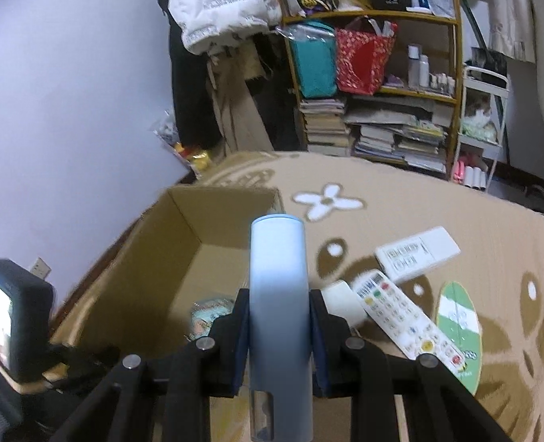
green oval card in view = True.
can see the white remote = True.
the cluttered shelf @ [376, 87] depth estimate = 75.7 centimetres.
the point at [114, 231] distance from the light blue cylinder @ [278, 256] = 119.9 centimetres.
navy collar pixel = Navy collar not visible.
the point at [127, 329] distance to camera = 21.3 centimetres.
